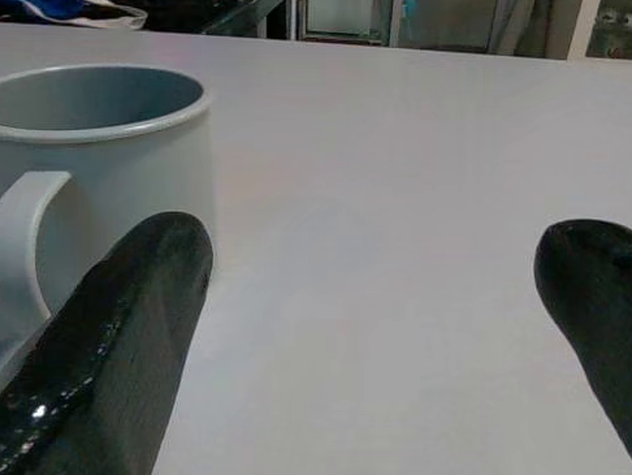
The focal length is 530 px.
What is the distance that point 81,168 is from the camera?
0.525ft

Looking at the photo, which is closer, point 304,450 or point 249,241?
point 304,450

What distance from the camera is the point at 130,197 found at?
6.75 inches

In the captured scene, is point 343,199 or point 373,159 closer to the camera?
point 343,199

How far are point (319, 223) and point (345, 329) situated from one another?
81 mm

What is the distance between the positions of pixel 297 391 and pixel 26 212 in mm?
97

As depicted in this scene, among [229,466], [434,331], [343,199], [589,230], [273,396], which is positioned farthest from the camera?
[343,199]

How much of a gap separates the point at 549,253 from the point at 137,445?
0.076 m

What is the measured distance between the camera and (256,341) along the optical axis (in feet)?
0.643

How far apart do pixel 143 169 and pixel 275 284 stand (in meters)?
0.080

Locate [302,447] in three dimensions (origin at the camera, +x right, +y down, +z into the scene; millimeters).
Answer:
(-4, 61, 159)

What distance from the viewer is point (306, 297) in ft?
0.720

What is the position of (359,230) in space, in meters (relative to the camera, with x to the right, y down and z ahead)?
(0.022, -0.003, 0.266)

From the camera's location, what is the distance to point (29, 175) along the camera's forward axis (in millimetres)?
157

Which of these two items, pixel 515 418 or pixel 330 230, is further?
pixel 330 230

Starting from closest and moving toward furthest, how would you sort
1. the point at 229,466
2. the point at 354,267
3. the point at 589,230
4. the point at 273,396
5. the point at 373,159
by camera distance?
1. the point at 589,230
2. the point at 229,466
3. the point at 273,396
4. the point at 354,267
5. the point at 373,159

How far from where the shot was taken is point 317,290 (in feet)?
0.731

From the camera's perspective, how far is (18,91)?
0.670 ft

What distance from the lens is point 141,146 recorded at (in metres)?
0.166

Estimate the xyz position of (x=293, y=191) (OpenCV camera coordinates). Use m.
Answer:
(-0.012, -0.026, 0.301)

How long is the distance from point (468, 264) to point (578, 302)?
0.506 ft

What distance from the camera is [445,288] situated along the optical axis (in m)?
0.226

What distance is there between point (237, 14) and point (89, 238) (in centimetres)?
88.6
